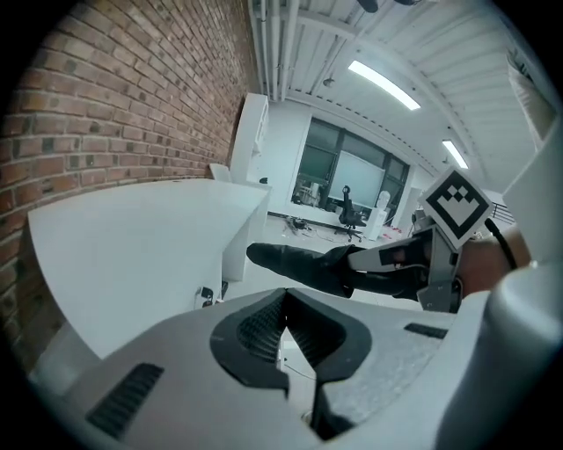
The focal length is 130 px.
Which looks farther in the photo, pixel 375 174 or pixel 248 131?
pixel 375 174

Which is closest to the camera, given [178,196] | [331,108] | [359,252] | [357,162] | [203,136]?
[359,252]

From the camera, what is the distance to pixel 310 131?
112.77 inches

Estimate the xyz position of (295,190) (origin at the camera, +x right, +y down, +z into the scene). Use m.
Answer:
(0.334, -0.842, 3.352)

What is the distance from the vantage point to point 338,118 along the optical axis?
254.3 cm

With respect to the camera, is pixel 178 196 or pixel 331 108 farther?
pixel 331 108

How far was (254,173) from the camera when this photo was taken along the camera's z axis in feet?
7.79

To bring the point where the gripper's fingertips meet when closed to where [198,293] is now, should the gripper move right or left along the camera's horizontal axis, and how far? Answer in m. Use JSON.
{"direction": "left", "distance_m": 0.177}

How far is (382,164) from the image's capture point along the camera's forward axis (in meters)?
3.27

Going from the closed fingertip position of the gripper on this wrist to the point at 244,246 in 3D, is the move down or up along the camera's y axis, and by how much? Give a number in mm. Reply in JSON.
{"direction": "down", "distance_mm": 121}

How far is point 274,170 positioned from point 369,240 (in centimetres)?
301.7

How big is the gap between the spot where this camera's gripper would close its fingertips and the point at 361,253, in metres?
0.12

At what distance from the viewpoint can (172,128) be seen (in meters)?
0.56

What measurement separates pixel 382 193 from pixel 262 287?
3.61m

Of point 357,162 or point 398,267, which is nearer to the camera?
point 398,267

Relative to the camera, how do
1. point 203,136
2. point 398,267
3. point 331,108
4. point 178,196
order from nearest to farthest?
1. point 398,267
2. point 178,196
3. point 203,136
4. point 331,108

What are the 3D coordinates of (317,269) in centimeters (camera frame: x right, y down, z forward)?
(6.0, 8.0, 21.6)

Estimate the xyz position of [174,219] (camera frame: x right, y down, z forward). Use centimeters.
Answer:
(-25.0, -0.8, 26.0)

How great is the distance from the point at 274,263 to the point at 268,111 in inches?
130.01

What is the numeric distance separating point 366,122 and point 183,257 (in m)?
4.15

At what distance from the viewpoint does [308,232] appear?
265.7cm

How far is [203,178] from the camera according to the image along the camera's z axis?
1066 mm

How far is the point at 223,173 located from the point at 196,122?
66.6 centimetres

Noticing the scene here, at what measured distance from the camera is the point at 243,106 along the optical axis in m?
1.48

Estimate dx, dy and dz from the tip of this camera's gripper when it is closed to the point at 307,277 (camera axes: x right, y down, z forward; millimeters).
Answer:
(37, 45, 117)

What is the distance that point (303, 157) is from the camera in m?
3.08

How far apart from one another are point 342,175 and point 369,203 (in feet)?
4.26
